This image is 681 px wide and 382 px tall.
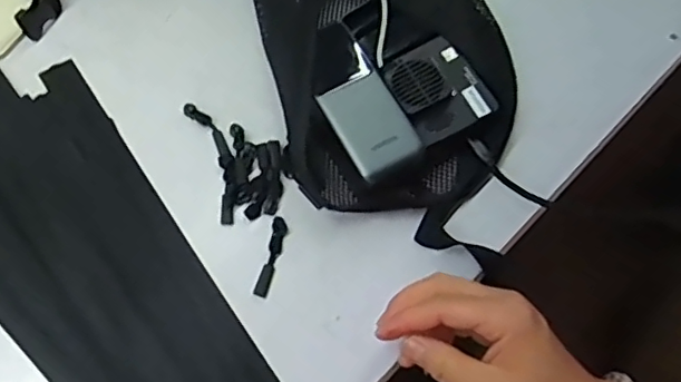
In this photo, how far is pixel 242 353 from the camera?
1.440 feet

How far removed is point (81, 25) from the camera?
1.701ft

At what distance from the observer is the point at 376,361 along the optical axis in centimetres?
45.0

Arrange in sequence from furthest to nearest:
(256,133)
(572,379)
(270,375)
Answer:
(256,133)
(270,375)
(572,379)

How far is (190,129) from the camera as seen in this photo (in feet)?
1.62

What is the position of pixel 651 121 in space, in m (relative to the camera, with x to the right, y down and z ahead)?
(0.553, -0.126, 1.202)

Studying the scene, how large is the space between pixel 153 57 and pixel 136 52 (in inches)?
0.61

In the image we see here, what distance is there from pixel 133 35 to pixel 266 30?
11.8cm

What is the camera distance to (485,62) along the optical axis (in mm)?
508

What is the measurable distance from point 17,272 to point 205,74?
0.21 metres

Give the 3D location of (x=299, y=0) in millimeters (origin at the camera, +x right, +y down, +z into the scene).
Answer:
(-34, -156, 506)

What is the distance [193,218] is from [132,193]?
0.05 meters

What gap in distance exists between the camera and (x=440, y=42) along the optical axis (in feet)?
1.65

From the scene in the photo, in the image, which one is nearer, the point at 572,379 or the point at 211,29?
the point at 572,379

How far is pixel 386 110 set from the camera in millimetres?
465

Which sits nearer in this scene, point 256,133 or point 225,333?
point 225,333

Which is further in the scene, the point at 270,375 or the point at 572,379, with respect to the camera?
the point at 270,375

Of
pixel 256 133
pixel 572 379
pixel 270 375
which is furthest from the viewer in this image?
pixel 256 133

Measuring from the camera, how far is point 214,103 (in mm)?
504

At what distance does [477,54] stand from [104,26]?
31.4 centimetres

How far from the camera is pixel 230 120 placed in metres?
0.50

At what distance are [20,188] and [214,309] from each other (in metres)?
0.17

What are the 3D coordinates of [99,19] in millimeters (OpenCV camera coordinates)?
(-210, -150, 522)
